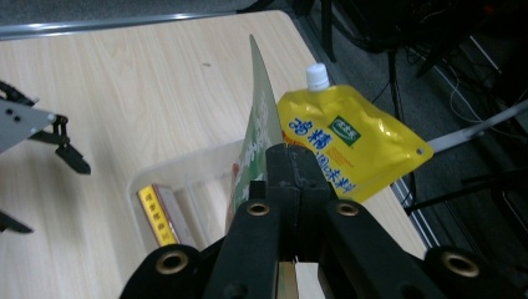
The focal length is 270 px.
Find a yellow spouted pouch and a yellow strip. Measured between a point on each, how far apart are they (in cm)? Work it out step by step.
Yellow spouted pouch: at (369, 150), depth ≈ 27.5 cm
Yellow strip: at (152, 208), depth ≈ 29.5 cm
Difference across the image ≈ 23.8 cm
Depth difference = 29.5 - 27.5 = 2.0 cm
Total distance = sqrt(difference across the image^2 + depth difference^2) = sqrt(23.8^2 + 2.0^2) = 23.9 cm
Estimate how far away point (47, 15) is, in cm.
117.5
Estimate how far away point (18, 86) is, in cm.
38.7
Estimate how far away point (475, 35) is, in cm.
179.1
